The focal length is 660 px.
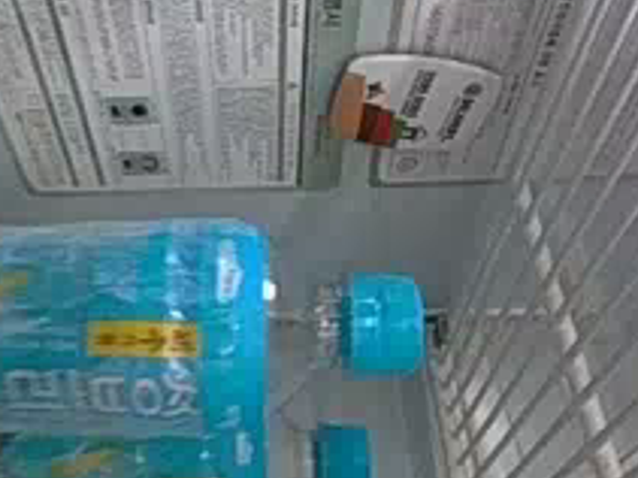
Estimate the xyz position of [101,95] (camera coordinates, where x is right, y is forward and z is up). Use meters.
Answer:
(-0.099, 0.290, 0.065)

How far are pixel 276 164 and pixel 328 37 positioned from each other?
2.97 inches

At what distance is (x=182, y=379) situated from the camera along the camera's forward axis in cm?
17.0

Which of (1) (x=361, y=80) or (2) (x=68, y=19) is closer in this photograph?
(2) (x=68, y=19)

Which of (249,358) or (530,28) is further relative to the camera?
(530,28)

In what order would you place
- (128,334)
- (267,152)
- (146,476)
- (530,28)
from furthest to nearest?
(267,152) > (530,28) > (146,476) > (128,334)

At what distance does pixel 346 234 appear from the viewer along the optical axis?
0.379 meters

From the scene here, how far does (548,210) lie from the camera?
0.972ft

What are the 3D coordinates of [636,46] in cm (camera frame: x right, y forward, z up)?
(10.2, 23.6, 6.2)

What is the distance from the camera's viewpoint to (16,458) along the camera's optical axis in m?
0.253

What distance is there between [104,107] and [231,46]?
0.219 ft

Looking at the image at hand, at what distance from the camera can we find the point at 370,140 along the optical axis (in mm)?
316

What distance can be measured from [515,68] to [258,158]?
12.1cm

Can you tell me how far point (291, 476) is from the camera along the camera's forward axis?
27.5 centimetres

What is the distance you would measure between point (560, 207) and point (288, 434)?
142 mm

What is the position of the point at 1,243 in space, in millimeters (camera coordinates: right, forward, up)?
(-91, 178, -1)

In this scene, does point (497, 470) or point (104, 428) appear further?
point (497, 470)

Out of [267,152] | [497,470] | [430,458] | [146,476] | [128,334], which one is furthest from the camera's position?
[430,458]

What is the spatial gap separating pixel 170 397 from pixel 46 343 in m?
0.036

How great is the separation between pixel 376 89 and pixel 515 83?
61 millimetres

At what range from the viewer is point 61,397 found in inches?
6.65

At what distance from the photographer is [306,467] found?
0.281m

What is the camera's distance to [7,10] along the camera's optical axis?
25.3cm
